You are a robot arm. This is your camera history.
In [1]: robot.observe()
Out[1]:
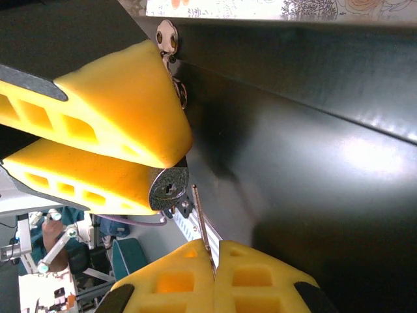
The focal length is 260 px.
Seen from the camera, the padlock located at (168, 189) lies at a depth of 92 millimeters.
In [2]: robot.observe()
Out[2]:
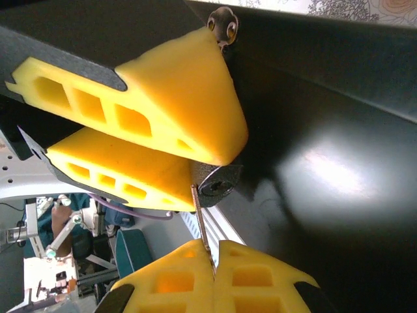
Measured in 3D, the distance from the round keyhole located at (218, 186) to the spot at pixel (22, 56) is 65 millimeters.
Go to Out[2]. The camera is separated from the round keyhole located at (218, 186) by 88 millimeters.
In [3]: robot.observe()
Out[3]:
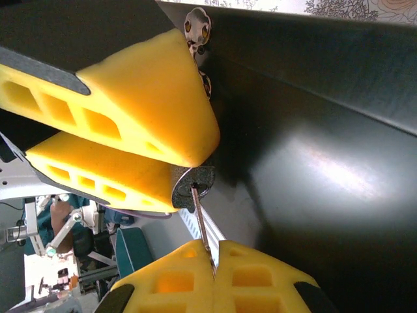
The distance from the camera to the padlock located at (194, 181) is 87 millimeters.
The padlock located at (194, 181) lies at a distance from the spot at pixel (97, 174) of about 39 millimeters.
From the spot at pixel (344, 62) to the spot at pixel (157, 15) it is 54 millimeters.
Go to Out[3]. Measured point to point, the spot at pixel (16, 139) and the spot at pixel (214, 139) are 79 millimeters apart.
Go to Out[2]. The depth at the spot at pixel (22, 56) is 60 millimeters.
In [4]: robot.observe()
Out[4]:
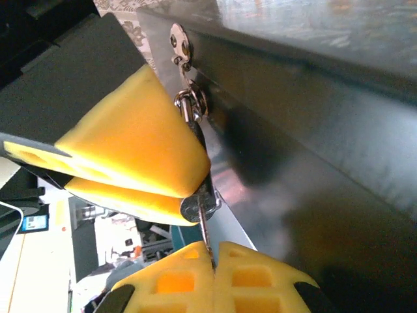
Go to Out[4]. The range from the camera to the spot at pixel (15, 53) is 90 millimeters.
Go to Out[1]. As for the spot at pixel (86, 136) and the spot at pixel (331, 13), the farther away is the spot at pixel (331, 13).
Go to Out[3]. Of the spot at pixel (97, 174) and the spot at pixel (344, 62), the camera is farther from the spot at pixel (97, 174).
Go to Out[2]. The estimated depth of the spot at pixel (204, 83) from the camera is 69 millimeters.
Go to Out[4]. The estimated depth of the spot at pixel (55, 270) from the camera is 3101 millimeters.
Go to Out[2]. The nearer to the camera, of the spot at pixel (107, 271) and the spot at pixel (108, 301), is the spot at pixel (108, 301).
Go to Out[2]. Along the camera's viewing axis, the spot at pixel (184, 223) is 557 millimeters out.
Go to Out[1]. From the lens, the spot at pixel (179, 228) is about 542 millimeters away.
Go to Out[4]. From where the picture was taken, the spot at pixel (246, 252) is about 79 millimeters away.
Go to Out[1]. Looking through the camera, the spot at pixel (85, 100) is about 63 millimeters away.
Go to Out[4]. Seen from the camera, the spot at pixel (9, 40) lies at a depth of 89 millimeters.
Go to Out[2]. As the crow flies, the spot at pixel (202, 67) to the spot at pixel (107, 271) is 3842 millimeters.
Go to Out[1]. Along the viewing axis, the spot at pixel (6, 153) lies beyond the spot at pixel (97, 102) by 34 millimeters.
